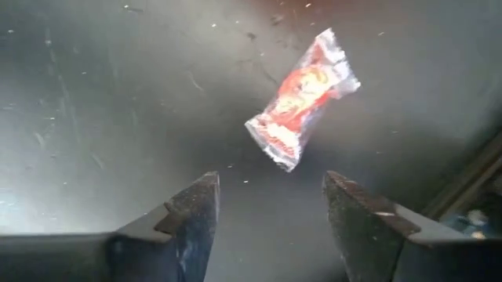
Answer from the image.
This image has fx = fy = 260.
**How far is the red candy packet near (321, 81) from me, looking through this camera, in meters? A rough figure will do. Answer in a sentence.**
Looking through the camera, the red candy packet is about 0.14 meters away.

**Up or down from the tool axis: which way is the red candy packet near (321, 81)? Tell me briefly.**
Move the gripper up.

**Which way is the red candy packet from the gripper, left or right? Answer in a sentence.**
Compared with the jaws, the red candy packet is off to the right.

